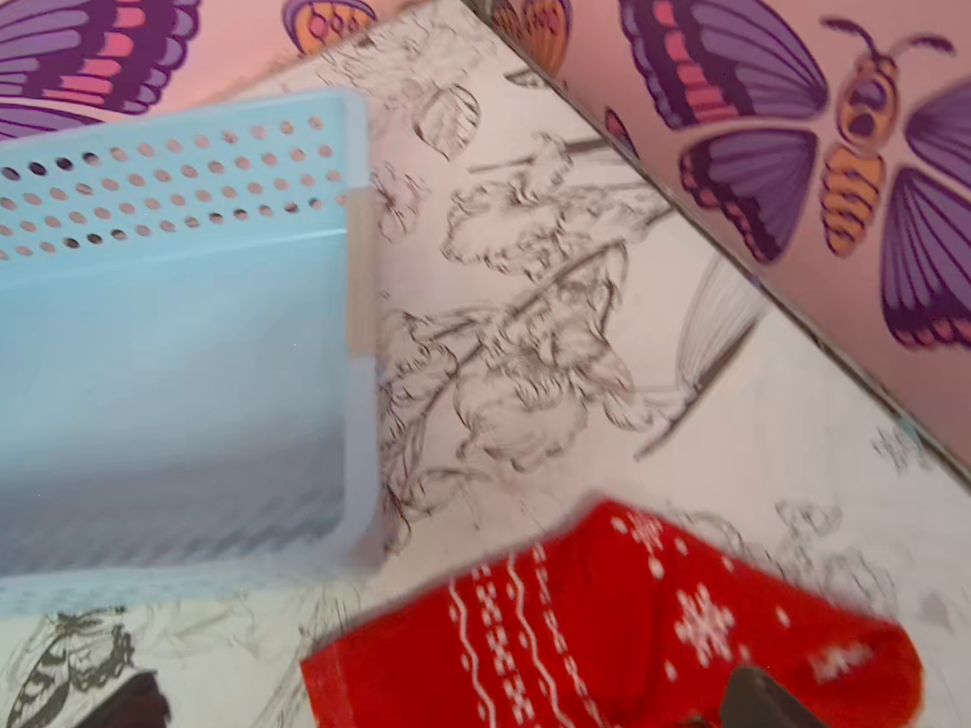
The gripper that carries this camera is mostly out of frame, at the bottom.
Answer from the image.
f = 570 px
In this wrist-cam shot, is the blue basket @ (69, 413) on the left or the right side of the fingers?
Left.
Is the Santa-faced snowflake sock @ (537, 674) leftwards compared to the claw?
No.
Report the depth value at the Santa-faced snowflake sock @ (537, 674).
0.223 metres.
How far ahead, along the approach direction, is the blue basket from the gripper fingers?
0.206 metres.
